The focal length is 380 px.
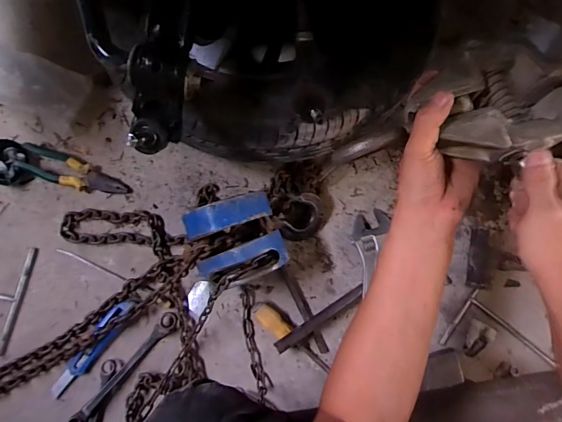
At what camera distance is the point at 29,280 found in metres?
0.671

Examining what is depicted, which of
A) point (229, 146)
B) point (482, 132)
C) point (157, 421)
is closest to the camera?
point (157, 421)

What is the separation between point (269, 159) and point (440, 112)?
12.89 inches

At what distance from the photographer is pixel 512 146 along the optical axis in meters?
0.342

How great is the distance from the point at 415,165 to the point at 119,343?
57.6cm

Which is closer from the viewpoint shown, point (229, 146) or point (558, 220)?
point (558, 220)

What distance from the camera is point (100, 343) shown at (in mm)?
642

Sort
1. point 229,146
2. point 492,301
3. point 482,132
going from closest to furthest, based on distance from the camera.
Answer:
point 482,132
point 229,146
point 492,301

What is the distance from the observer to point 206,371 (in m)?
0.664

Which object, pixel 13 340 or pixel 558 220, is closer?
pixel 558 220

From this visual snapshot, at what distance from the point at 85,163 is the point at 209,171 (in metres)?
0.225

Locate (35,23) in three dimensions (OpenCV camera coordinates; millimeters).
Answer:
(-529, -403, 823)

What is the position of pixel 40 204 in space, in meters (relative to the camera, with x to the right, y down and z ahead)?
(-0.437, -0.011, 0.694)

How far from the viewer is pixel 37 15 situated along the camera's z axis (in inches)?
32.60

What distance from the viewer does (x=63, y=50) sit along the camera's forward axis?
2.849ft

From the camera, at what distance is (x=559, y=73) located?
34.0 centimetres

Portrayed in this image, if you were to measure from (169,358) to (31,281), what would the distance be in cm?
27.9

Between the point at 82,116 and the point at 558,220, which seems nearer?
the point at 558,220

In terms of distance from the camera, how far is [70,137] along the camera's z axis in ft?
2.392

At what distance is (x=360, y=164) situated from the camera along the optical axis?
72.7 centimetres

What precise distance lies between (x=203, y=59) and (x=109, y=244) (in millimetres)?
365

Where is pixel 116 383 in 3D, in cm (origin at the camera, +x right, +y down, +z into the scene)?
(-27.7, 29.1, 64.3)

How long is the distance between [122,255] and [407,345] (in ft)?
1.722
